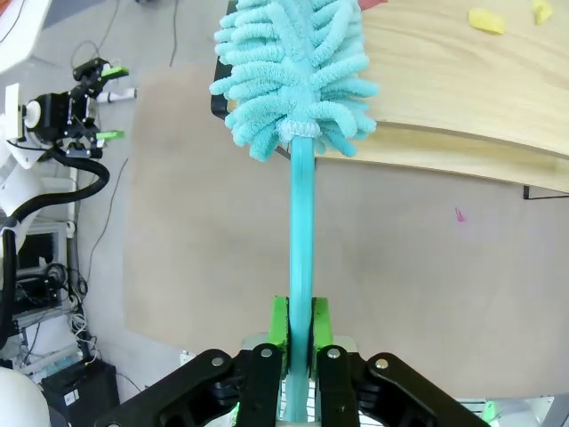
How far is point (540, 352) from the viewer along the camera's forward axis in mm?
404

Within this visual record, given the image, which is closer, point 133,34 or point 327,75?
point 327,75

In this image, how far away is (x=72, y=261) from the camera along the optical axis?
1874 mm

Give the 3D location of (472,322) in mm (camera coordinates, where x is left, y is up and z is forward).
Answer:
(-325, -165, 457)

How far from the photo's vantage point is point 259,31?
12.4 cm

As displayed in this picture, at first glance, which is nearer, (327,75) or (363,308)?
(327,75)

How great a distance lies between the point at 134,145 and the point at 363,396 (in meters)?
0.73

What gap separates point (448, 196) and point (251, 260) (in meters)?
0.36

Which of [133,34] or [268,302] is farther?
[133,34]

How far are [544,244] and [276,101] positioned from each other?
0.52 meters

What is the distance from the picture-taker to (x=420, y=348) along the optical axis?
0.49m

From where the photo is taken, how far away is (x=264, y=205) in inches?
22.98

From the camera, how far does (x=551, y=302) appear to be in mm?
397

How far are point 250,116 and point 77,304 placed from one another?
230.6cm

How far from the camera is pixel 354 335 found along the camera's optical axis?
0.54 metres

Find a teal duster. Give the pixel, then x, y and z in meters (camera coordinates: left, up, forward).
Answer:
(297,71), at (-0.008, 0.062, 0.124)

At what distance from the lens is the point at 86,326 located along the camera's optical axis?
1.89 meters

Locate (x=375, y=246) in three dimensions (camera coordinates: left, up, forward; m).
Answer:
(-0.161, -0.039, 0.515)
